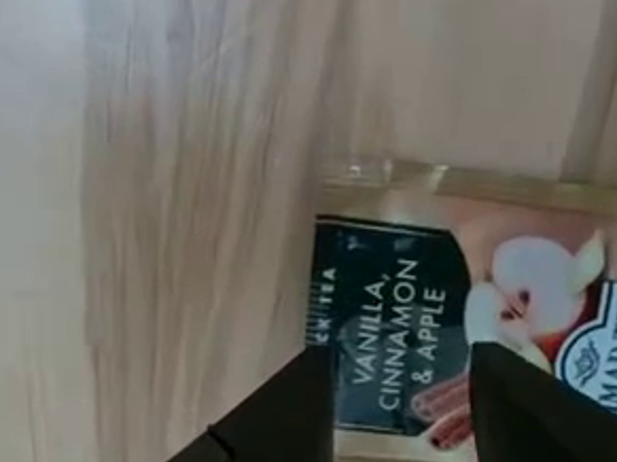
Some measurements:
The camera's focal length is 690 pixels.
Operator: Tell me if the point at (58, 98) is nearer to the camera than 22 cm.
Robot: Yes
Operator: For this image, determine the depth of the point at (109, 376). Round it.
Robot: 15 cm
Operator: How far away does the point at (615, 94) sit from the point where this was shot? Round it.
Robot: 12 cm
